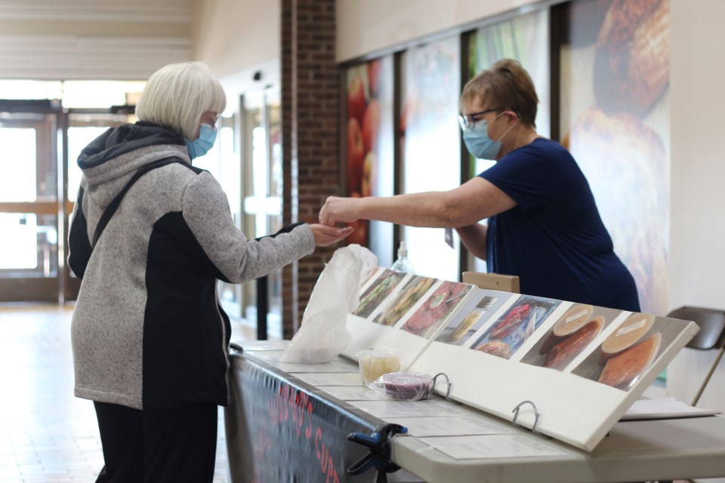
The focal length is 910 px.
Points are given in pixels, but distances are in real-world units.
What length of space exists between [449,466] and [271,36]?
8.43 m

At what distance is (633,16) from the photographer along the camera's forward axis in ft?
16.6

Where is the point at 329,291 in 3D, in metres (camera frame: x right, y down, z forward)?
(-0.10, 0.16, 2.90)

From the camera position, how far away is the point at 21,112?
13031 mm

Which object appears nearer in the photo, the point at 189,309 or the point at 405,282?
the point at 189,309

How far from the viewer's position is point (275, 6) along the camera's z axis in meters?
9.40

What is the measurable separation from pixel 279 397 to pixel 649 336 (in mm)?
1102

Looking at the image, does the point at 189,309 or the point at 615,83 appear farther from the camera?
the point at 615,83

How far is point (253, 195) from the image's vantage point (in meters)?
11.3

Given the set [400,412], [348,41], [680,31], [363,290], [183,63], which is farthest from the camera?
[348,41]

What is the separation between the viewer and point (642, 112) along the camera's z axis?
500cm

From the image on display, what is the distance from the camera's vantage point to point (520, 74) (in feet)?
9.49

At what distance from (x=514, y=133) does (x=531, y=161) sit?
0.26 m

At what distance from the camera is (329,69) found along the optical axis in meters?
8.91

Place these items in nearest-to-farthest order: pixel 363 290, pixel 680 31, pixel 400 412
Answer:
pixel 400 412
pixel 363 290
pixel 680 31

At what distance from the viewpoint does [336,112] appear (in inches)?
354

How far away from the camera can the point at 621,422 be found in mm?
2053

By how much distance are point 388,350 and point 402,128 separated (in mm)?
5532

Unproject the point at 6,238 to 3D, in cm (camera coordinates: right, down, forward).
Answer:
(-513, -5, 1316)

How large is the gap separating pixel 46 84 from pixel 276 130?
479cm

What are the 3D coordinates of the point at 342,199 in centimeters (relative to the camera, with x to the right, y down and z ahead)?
(-6, -13, 290)

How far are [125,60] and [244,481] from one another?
11210mm

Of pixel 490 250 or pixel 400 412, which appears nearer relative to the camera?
pixel 400 412
